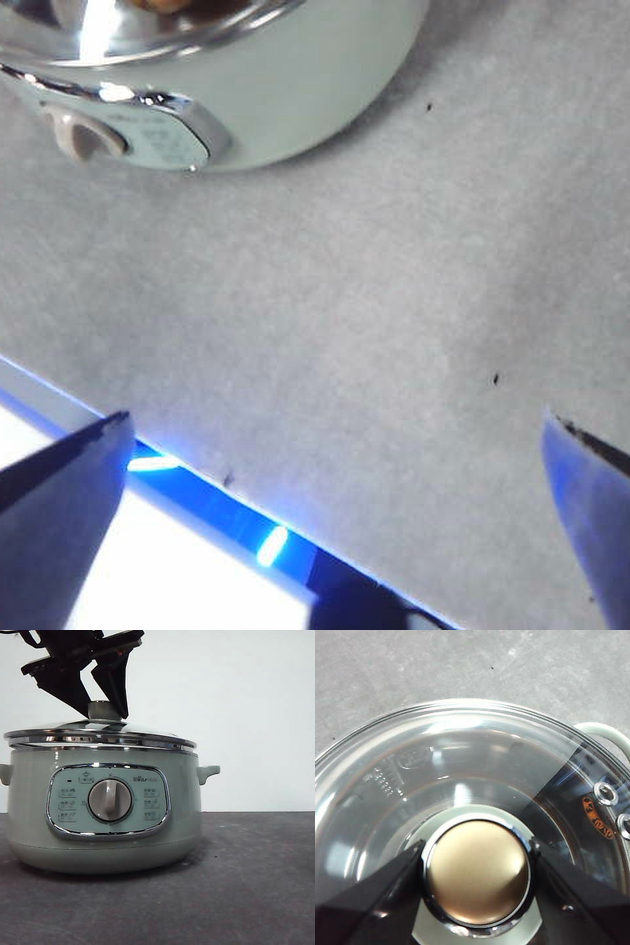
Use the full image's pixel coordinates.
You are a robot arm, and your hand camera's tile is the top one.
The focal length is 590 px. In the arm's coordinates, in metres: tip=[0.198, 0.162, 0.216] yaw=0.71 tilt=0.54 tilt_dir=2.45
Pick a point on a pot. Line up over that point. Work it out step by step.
Pot: pixel (301, 92)
Where the gripper would land: (384, 417)
Gap right in the picture ≈ -0.036 m
Gap up in the picture ≈ 0.151 m
Picture right, in the arm's axes = (cos(yaw), sin(yaw)) = (cos(0.71), sin(0.71)) = (0.758, 0.652)
Picture up, in the arm's axes = (-sin(yaw), cos(yaw)) = (-0.652, 0.758)
Move = gap right × picture right + gap up × picture up = -0.036 × (0.758, 0.652) + 0.151 × (-0.652, 0.758) = (-0.126, 0.091) m
New position = tip + move = (0.198, 0.162) + (-0.126, 0.091) = (0.072, 0.253) m
Distance to move = √((-0.126)² + 0.091²) = 0.155 m
Lined up to begin with (within 0.02 m)? 0.155 ≥ 0.02, so no
